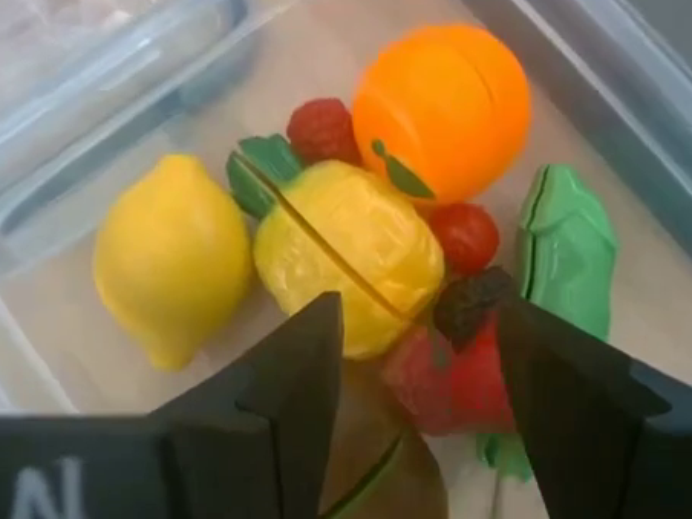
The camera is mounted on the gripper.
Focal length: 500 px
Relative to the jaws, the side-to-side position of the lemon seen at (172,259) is 65mm to the left.
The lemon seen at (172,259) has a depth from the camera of 132mm.
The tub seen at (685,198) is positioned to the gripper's right.
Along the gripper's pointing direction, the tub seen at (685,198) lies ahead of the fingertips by 41mm.
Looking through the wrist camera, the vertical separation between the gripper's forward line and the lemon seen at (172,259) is 5mm up.
